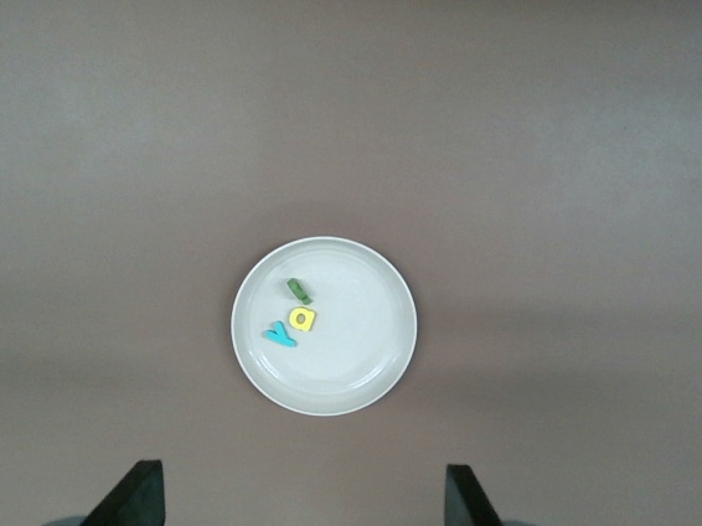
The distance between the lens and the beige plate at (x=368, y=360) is 21.3 inches.
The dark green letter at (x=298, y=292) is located 14.2 inches from the end effector's fingertips.
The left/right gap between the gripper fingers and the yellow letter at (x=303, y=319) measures 1.1 inches to the left.
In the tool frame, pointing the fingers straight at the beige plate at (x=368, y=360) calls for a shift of 1.8 inches to the right and 2.1 inches down.
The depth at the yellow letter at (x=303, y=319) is 20.8 inches.
